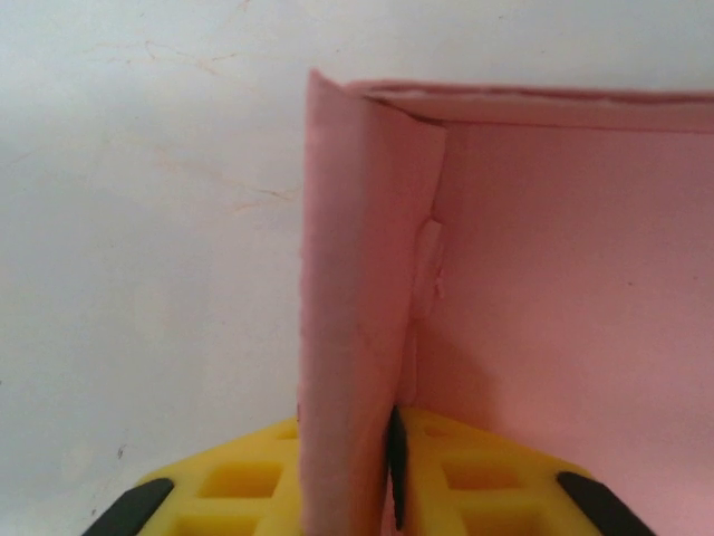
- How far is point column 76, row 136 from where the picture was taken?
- 13.8 cm.
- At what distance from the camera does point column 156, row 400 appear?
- I'd say 11.8 cm.
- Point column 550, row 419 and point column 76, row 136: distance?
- The distance is about 15.8 cm.
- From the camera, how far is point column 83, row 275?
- Approximately 12.9 cm.
